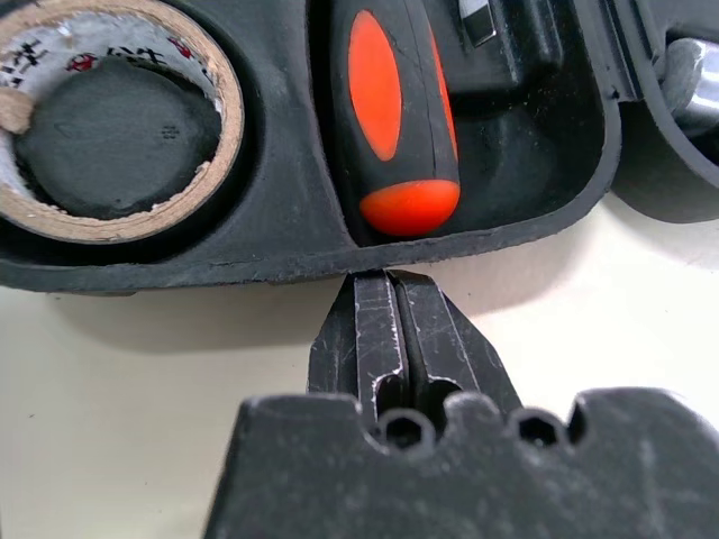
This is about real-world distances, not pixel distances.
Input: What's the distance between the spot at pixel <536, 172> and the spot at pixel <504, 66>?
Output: Approximately 0.027 m.
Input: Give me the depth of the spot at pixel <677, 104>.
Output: Approximately 0.109 m.
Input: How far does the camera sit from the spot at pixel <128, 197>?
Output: Approximately 0.095 m.
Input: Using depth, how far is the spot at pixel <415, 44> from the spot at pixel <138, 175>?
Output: Approximately 0.065 m.
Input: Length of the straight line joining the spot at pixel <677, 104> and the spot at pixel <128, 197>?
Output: Approximately 0.130 m.
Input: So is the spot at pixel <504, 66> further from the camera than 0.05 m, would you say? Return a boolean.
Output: True
